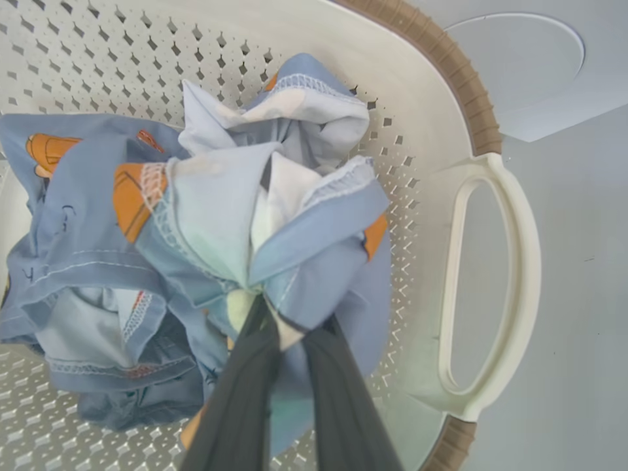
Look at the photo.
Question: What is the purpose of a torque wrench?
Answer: A torque wrench is used to tighten a fastener to a specified torque.

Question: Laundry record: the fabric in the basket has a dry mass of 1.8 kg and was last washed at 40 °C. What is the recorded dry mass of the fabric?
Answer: The dry mass is 1.8 kg.

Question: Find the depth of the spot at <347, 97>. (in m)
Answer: 0.134 m

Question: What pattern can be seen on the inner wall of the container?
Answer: The inner wall has a regular pattern of small perforations.

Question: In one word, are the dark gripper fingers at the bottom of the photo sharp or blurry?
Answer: Blurry.

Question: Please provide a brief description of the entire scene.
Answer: A cream-white plastic basket with a handle and a brown section along its rim holds crumpled blue and white fabric with orange printed designs. Dark gripper fingers reach in from the bottom of the view and are positioned at the fabric. A plain pale grey surface is visible outside the basket.

